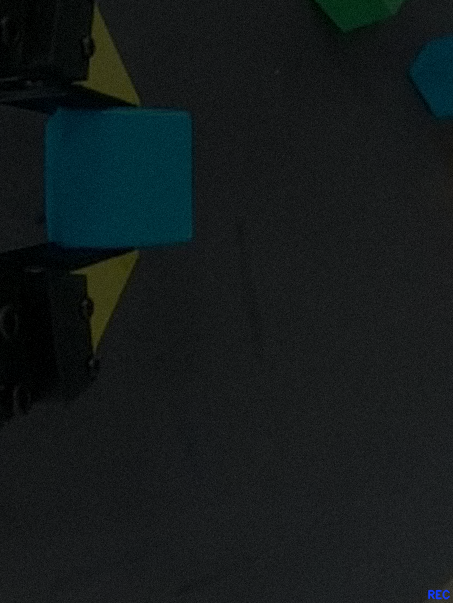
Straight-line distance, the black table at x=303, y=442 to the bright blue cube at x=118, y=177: 0.147 m.
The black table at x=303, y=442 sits 0.196 m from the camera.
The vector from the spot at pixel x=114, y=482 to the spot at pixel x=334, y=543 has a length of 0.132 m.
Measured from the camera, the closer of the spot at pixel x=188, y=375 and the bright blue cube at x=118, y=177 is the bright blue cube at x=118, y=177.
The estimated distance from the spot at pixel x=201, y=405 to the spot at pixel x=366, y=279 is 0.091 m.
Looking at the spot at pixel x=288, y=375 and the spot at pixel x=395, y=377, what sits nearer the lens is the spot at pixel x=288, y=375.
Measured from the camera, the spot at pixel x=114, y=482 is 0.155 m away.
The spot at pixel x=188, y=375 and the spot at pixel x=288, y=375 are 0.044 m apart.
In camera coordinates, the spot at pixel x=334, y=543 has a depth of 0.221 m.
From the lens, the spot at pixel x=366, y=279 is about 0.197 m away.
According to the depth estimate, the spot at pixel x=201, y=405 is 0.167 m from the camera.
